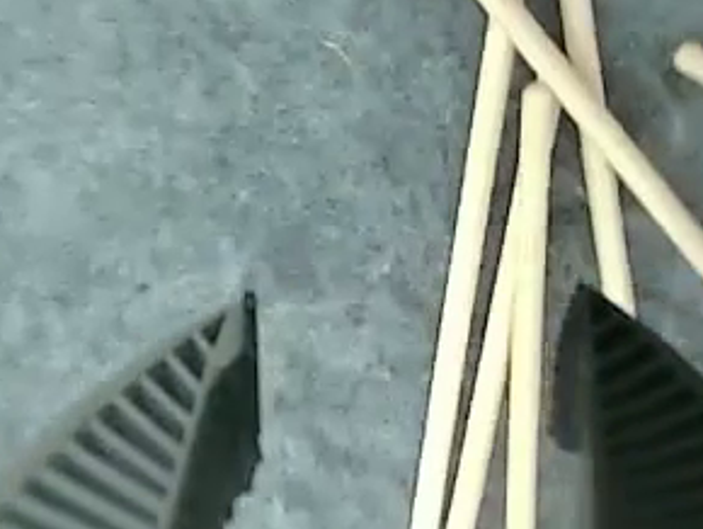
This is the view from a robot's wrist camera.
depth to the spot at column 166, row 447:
0.103 m
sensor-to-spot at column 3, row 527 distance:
0.094 m
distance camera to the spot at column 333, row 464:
0.230 m
